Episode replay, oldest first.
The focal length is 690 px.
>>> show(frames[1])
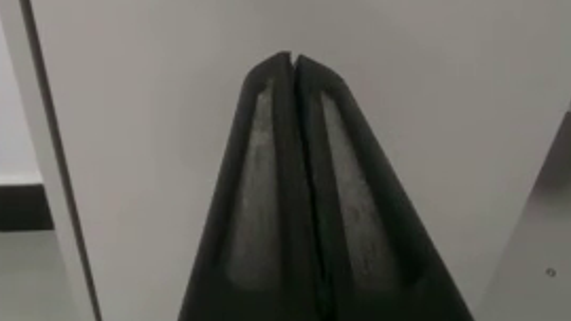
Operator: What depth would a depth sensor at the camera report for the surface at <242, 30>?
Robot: Approx. 320 millimetres.
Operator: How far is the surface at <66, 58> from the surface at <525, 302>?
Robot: Approx. 505 millimetres.
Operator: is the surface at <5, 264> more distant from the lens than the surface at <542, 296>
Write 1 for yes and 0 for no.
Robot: 1
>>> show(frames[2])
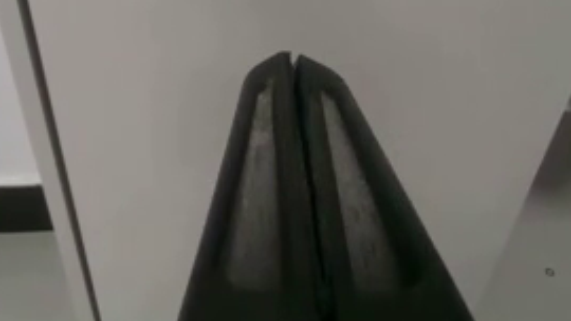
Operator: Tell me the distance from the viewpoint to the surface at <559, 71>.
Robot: Approx. 369 millimetres.
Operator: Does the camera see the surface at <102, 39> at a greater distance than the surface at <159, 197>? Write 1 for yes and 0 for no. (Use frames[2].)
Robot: 0
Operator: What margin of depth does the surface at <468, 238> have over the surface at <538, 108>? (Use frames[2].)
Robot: Approx. 79 millimetres.
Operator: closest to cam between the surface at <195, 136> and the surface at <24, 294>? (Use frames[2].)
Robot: The surface at <195, 136>.
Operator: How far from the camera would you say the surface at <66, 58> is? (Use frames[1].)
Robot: Approx. 315 millimetres.
